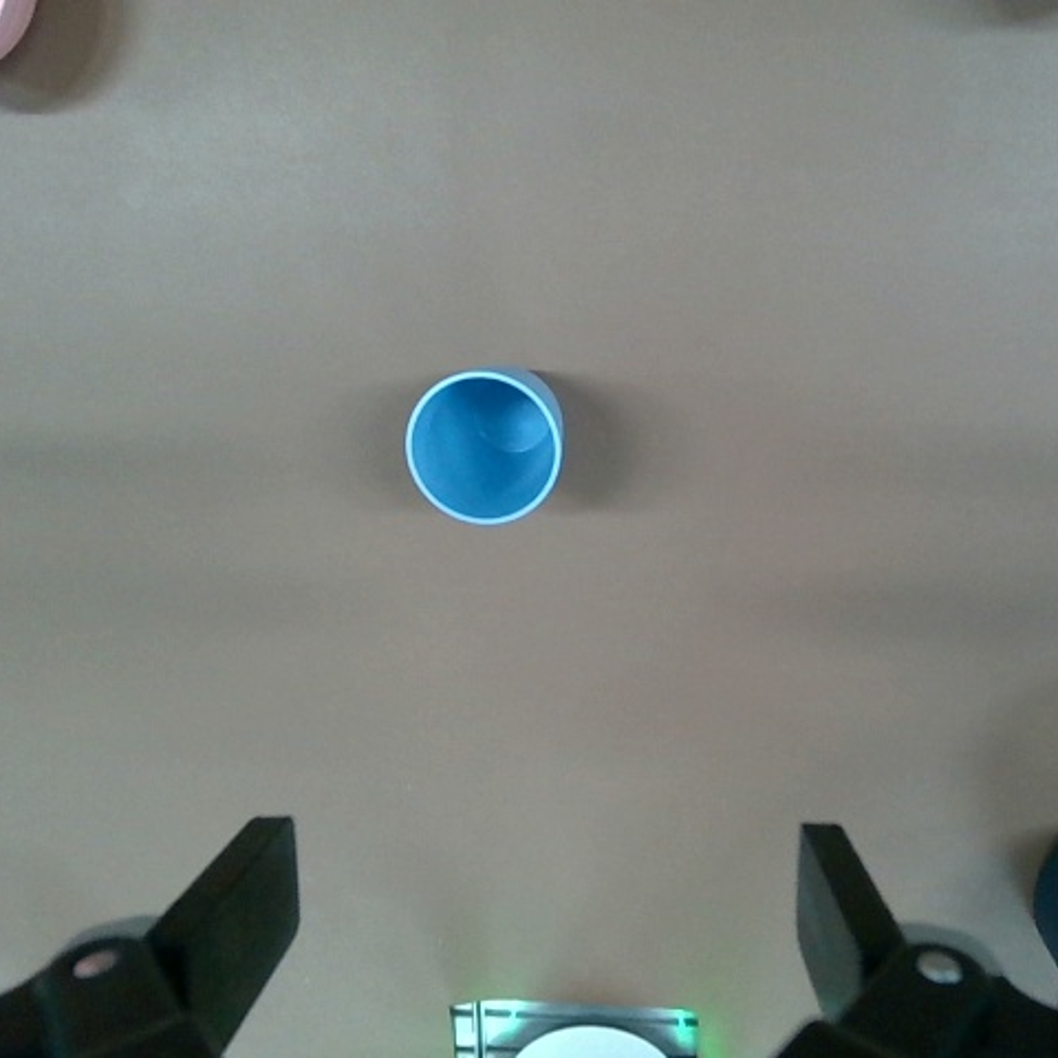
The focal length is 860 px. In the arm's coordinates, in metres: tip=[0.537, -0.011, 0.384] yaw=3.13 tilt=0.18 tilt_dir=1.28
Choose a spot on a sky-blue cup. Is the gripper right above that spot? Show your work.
Sky-blue cup: pixel (486, 428)
Going straight down, the gripper lands at: (617, 454)
Gap right in the picture ≈ -0.080 m
Gap up in the picture ≈ 0.017 m
Picture right, in the arm's axes = (cos(yaw), sin(yaw)) = (cos(3.13), sin(3.13)) = (-1.000, 0.012)
Picture up, in the arm's axes = (-sin(yaw), cos(yaw)) = (-0.012, -1.000)
Move = gap right × picture right + gap up × picture up = -0.080 × (-1.000, 0.012) + 0.017 × (-0.012, -1.000) = (0.080, -0.018) m
Goal = tip + move = (0.537, -0.011) + (0.080, -0.018) = (0.617, -0.029) m
Length of the move = √(0.080² + (-0.018)²) = 0.082 m
Lined up (within 0.02 m)? 0.082 ≥ 0.02, so no
